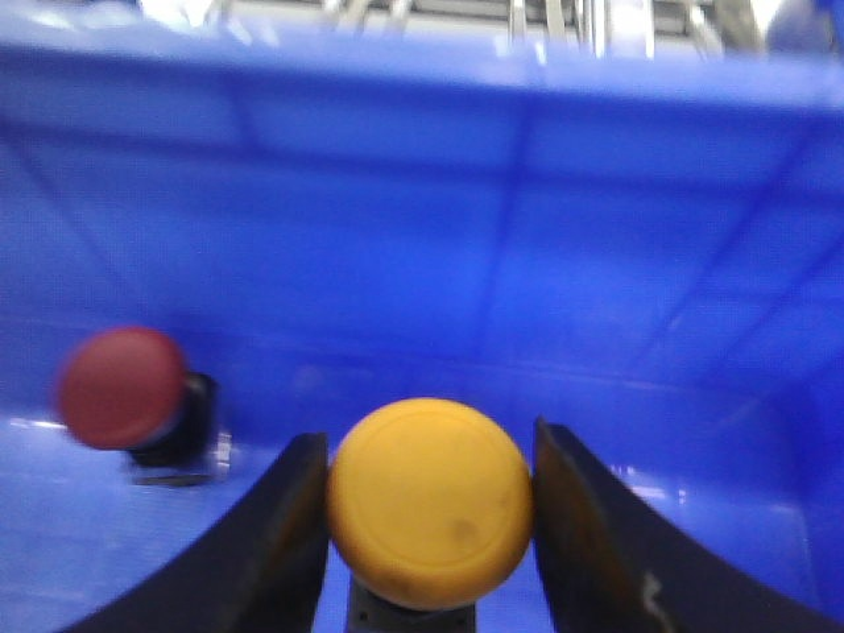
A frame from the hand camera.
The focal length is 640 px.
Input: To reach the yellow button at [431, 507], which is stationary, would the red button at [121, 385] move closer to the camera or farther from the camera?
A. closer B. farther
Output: A. closer
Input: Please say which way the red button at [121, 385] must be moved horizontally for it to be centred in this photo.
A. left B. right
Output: B. right
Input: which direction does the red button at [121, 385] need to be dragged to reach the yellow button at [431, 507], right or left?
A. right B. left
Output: A. right
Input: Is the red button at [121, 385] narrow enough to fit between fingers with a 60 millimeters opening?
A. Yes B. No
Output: A. Yes
